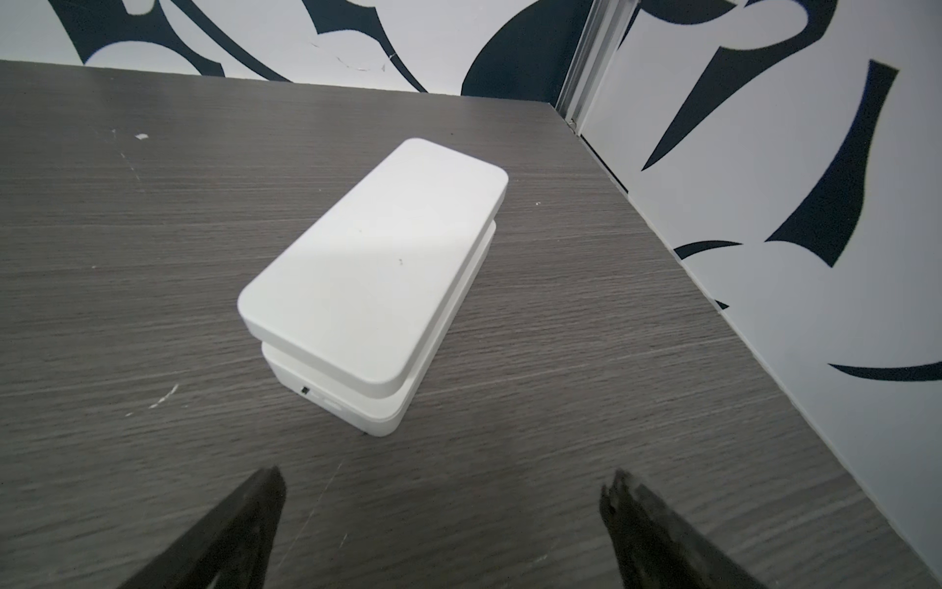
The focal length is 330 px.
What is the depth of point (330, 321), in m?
0.121
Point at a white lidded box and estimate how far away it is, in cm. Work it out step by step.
Pixel: (371, 264)
Edges: (303, 233), (455, 312)
Apparent size = sqrt((455 - 303)^2 + (312 - 233)^2) = 171 px
Physical size: about 7.7 cm
Distance from the camera = focal length * physical size / apparent size = 330 * 7.7 / 171 = 14.9 cm
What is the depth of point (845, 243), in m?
0.216
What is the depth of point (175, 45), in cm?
32.3
